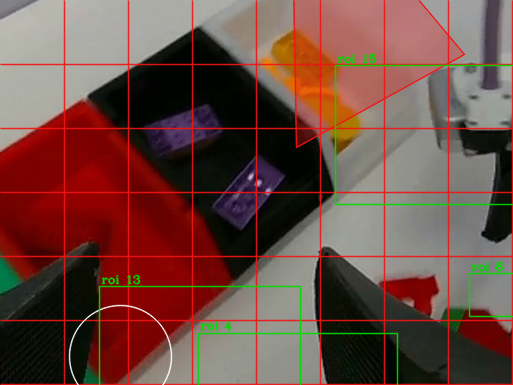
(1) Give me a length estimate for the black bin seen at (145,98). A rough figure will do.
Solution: 184 millimetres
